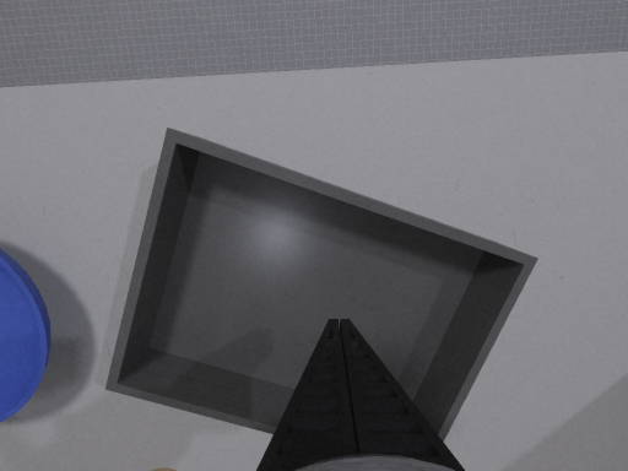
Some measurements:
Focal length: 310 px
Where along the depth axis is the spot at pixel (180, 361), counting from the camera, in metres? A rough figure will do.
It's roughly 0.20 m from the lens.
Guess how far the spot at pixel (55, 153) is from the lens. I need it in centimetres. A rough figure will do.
Its depth is about 18 cm.
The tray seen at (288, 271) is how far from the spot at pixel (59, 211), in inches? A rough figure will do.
Somewhere around 6 in.
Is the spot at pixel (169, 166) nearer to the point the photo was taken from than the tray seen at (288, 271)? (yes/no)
yes
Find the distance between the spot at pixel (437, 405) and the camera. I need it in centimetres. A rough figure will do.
19 cm or so.
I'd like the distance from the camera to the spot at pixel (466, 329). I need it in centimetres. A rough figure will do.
18 cm.
